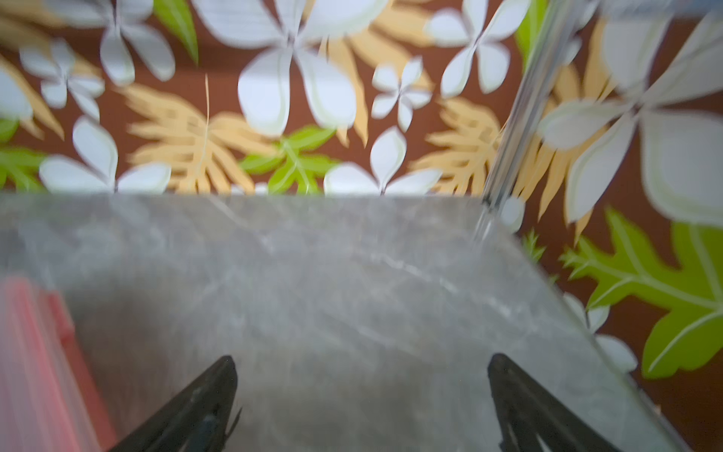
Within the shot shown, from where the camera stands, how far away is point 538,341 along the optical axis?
10.33 inches

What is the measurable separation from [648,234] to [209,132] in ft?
1.975

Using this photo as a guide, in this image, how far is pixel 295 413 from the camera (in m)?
0.204

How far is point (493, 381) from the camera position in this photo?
93mm

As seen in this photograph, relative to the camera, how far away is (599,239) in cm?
31.9

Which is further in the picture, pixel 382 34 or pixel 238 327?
pixel 382 34

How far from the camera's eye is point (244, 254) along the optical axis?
0.337 m

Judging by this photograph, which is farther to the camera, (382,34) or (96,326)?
(382,34)

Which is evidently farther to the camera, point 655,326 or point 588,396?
point 655,326

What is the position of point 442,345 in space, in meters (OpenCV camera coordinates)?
(0.082, 0.113, 0.254)

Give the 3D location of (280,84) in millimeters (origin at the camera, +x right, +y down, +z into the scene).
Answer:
(-125, -205, 399)

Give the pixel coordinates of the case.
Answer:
[34, 353]

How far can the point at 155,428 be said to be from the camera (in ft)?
0.203

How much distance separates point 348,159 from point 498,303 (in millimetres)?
323

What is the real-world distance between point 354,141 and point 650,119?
1.203 ft

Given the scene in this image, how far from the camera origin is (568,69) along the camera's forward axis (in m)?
0.367

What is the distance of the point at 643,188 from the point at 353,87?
0.380 m

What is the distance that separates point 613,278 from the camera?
11.91 inches
